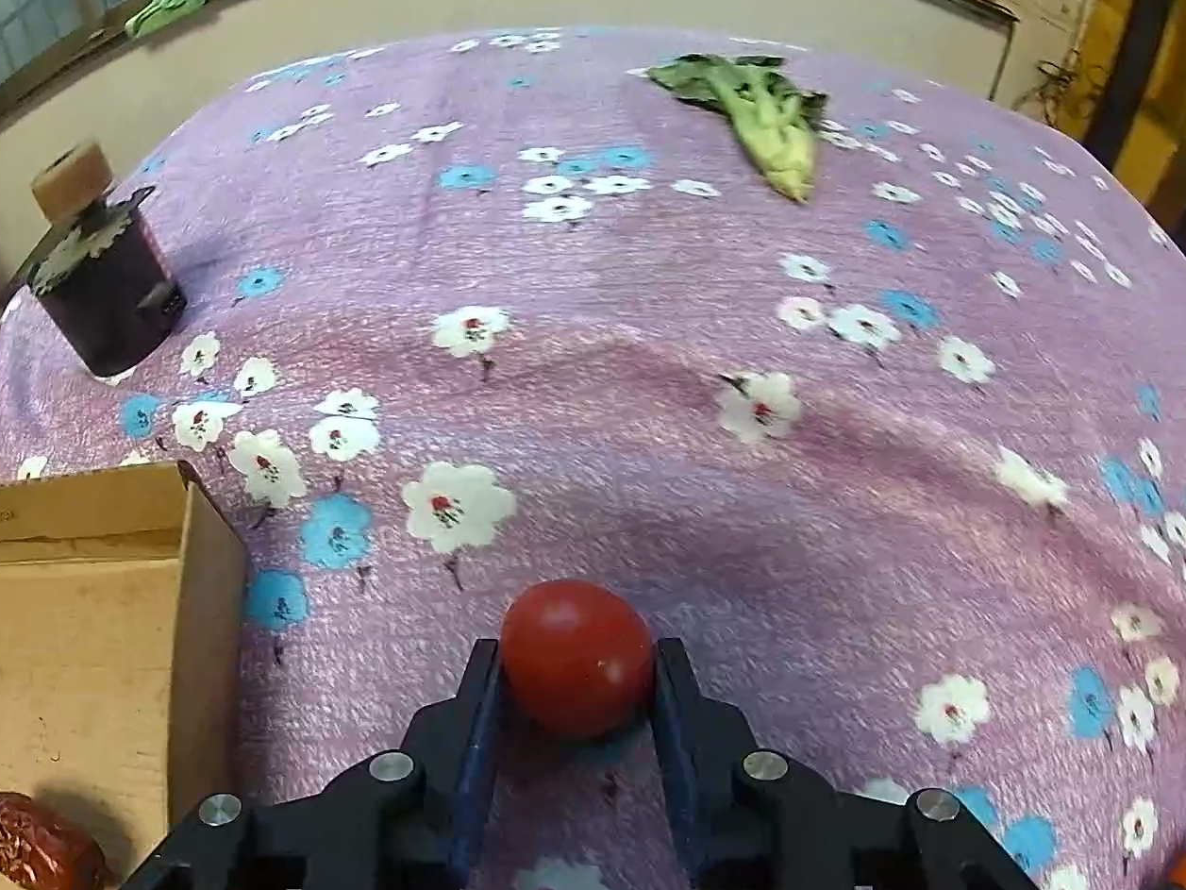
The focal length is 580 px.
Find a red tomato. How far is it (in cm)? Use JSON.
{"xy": [577, 658], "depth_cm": 10.5}
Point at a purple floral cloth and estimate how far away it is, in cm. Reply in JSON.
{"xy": [700, 414], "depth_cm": 15.3}
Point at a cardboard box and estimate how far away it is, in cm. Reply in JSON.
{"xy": [204, 548], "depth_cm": 11.2}
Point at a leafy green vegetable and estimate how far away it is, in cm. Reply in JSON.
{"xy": [755, 117], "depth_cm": 24.0}
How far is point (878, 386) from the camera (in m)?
0.167
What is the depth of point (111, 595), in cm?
12.9
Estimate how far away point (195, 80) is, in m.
0.777
